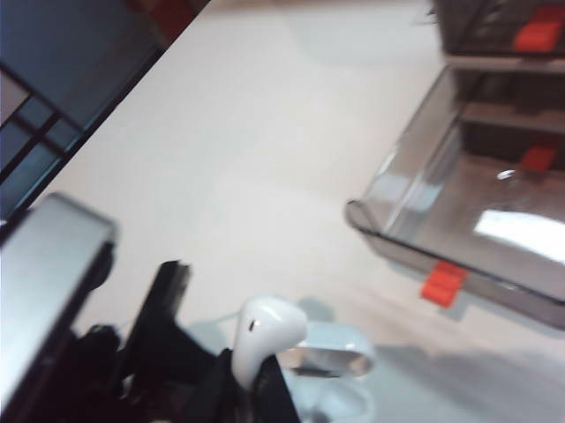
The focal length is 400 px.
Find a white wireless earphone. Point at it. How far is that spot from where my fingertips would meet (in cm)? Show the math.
Where the fingertips would meet: at (250, 366), depth: about 9.6 cm
White wireless earphone: at (264, 335), depth: about 9.0 cm
Forward = object depth - fingertip depth = 9.0 - 9.6 = -0.6 cm
Right of the fingertips: about 0.4 cm
Down from the fingertips: about -0.9 cm
Straight-line distance = sqrt(forward^2 + right^2 + down^2) = sqrt((-0.6)^2 + 0.4^2 + (-0.9)^2) = 1.2 cm
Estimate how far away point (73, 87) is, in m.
2.681
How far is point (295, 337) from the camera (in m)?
0.095
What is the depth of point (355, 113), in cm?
42.9
